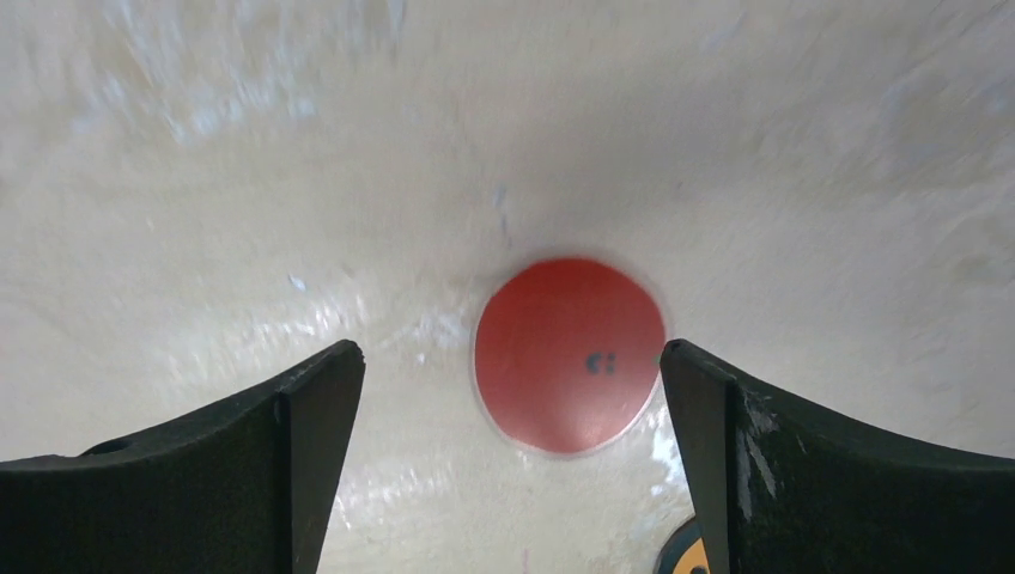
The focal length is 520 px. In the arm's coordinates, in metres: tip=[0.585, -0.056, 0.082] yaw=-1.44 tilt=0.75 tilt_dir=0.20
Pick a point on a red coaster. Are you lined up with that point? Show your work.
Red coaster: at (572, 331)
Where the gripper would land if it went straight down: (523, 310)
Error right in the picture ~ 0.020 m
Error up in the picture ~ -0.010 m
Picture right, in the arm's axes = (cos(yaw), sin(yaw)) = (cos(-1.44), sin(-1.44)) = (0.130, -0.991)
Picture up, in the arm's axes = (-sin(yaw), cos(yaw)) = (0.991, 0.130)
Move = error right * picture right + error up * picture up = 0.020 * (0.130, -0.991) + (-0.010) * (0.991, 0.130) = (-0.007, -0.021) m
New position = tip + move = (0.585, -0.056) + (-0.007, -0.021) = (0.578, -0.077) m
Distance to move = sqrt((-0.007)**2 + (-0.021)**2) = 0.022 m
Lined up (within 0.02 m)? 0.022 >= 0.02, so no
